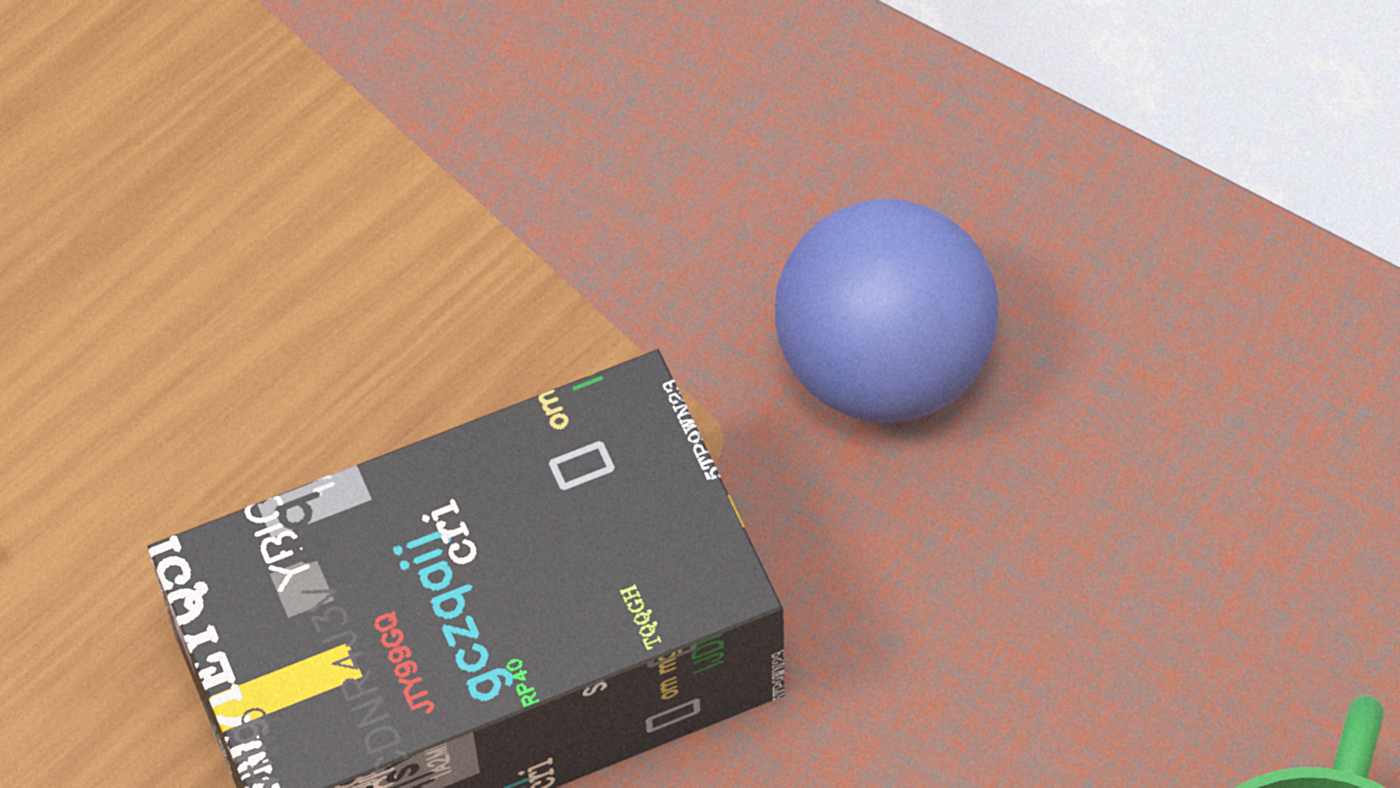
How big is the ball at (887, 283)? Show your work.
Actual size ~ 6.5 cm
Edges: (879, 421), (893, 199)
Size in the image = sqrt((893 - 879)**2 + (421 - 199)**2) = 222 px
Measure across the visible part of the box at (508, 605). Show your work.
Actual size ~ 15.9 cm
Edges: (210, 720), (739, 517)
Size in the image = sqrt((739 - 210)**2 + (720 - 517)**2) = 567 px
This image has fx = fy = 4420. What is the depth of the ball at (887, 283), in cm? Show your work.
Depth = focal length * actual size / size in the image = 4420 * 6.5 / 222 = 129.4 cm
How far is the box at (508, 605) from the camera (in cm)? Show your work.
Depth = focal length * actual size / size in the image = 4420 * 15.9 / 567 = 123.9 cm
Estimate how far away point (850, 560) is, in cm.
131.8
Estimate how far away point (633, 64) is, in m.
1.40
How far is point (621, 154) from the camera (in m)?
1.38
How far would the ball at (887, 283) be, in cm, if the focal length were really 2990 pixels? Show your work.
Depth = focal length * actual size / size in the image = 2990 * 6.5 / 222 = 87.5 cm
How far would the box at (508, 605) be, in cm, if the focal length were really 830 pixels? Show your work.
Depth = focal length * actual size / size in the image = 830 * 15.9 / 567 = 23.3 cm
